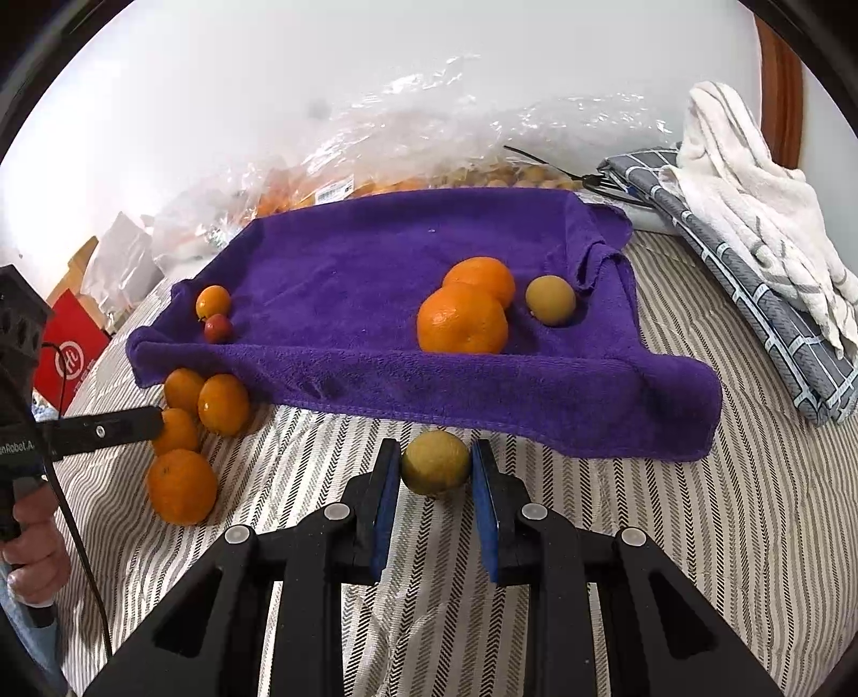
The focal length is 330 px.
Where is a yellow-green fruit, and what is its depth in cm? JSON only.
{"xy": [436, 462], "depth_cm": 10.9}
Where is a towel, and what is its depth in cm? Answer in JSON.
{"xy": [376, 258], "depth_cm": 25.6}
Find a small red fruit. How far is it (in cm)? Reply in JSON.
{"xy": [219, 328], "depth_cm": 20.1}
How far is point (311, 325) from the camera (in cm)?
20.8
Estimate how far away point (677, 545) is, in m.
0.090
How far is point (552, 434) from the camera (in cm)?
12.9
